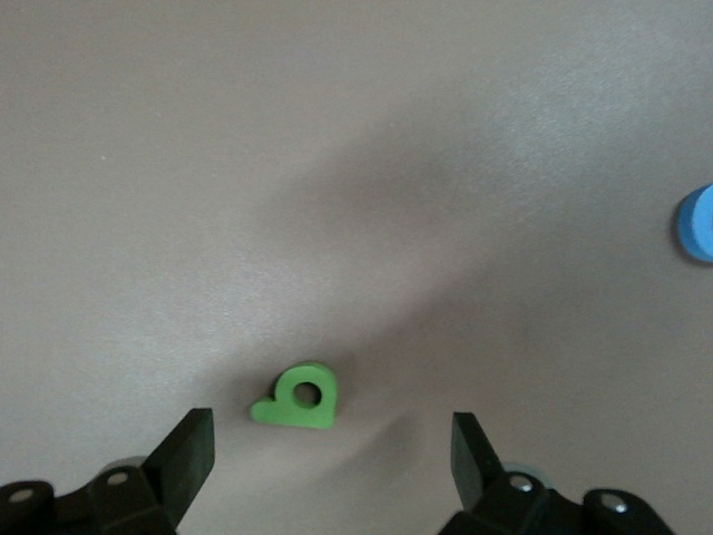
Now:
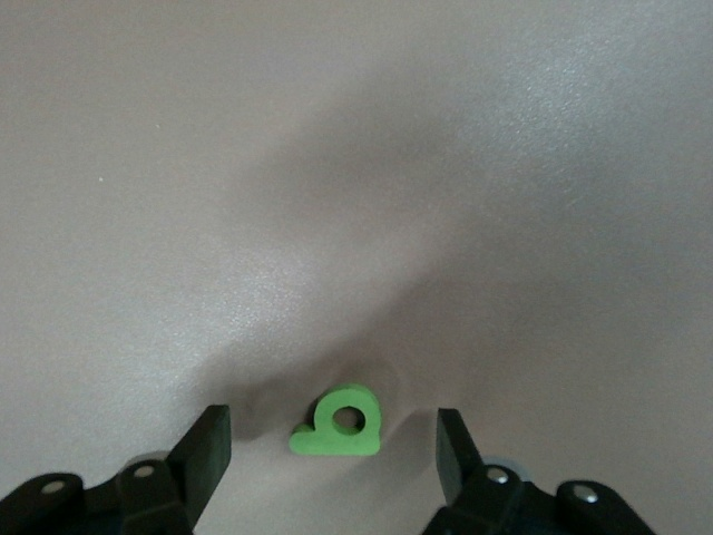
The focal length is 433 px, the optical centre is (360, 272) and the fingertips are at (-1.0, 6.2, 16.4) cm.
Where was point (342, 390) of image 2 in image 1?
[304, 366]
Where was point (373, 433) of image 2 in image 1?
[328, 408]
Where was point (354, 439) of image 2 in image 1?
[310, 413]
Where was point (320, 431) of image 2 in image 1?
[280, 402]
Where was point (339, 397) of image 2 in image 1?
[300, 373]
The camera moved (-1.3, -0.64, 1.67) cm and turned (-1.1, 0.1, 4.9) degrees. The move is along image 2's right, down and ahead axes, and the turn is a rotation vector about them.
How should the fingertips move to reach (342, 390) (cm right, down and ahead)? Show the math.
Same point in image 1: (304, 366)
Lens distortion: small
With the camera's turn undone = (304, 366) rotated by (1.1, -0.1, -4.9) degrees = (311, 362)
Shift in x = 311 − 342 = -31 px
Pixels from centre = 311 − 360 = -49 px
Depth = (focal length × move right − pixels from centre × move ahead) / shift = (433 × (-1.3) − (-49) × 1.67) / (-31) = (-562.9 − (-81.83)) / (-31) = -481.07 / (-31) = 15.5 cm
Right of the camera = (x − centre x) × depth / focal length = (342 − 360) × 15.5 / 433 = -0.6 cm
Down from the camera = (y − centre y) × depth / focal length = (390 − 272) × 15.5 / 433 = 4.2 cm
Offset = (right, down, depth) − fingertips = (-0.6, 4.2, 15.5) − (-1.0, 6.2, 16.4) = (0.4, -2.0, -0.9) cm
Would the fingertips close on that exact spot? no
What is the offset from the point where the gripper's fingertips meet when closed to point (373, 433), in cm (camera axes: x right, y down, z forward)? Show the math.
Same point in image 1: (328, 408)
Lens distortion: small
With the camera's turn undone = (328, 408) rotated by (1.1, -0.1, -4.9) degrees = (339, 401)
Shift in x = 339 − 373 = -34 px
Pixels from centre = 339 − 360 = -21 px
Depth = (focal length × move right − pixels from centre × move ahead) / shift = (433 × (-1.3) − (-21) × 1.67) / (-34) = (-562.9 − (-35.07)) / (-34) = -527.83 / (-34) = 15.5 cm
Right of the camera = (x − centre x) × depth / focal length = (373 − 360) × 15.5 / 433 = 0.5 cm
Down from the camera = (y − centre y) × depth / focal length = (433 − 272) × 15.5 / 433 = 5.8 cm
Offset = (right, down, depth) − fingertips = (0.5, 5.8, 15.5) − (-1.0, 6.2, 16.4) = (1.5, -0.4, -0.9) cm
Would the fingertips close on that exact spot? yes
